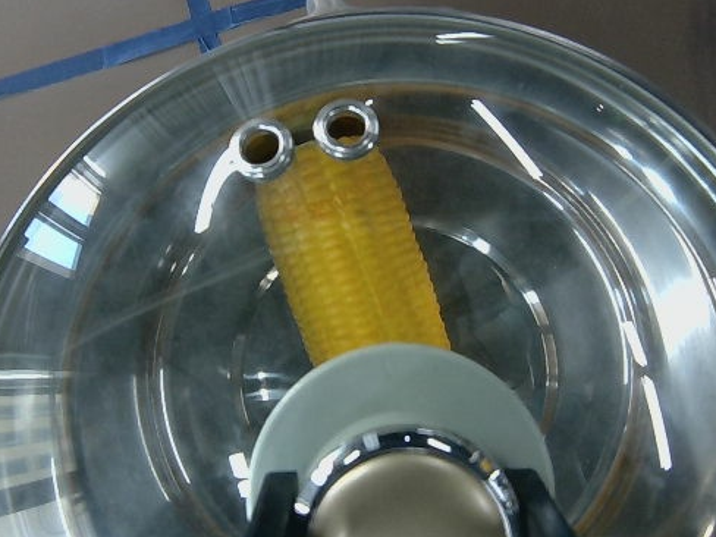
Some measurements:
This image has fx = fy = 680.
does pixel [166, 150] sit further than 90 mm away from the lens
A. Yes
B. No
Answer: A
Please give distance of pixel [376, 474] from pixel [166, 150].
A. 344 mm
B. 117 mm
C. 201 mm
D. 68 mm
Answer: B
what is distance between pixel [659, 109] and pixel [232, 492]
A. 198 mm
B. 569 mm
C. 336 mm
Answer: A
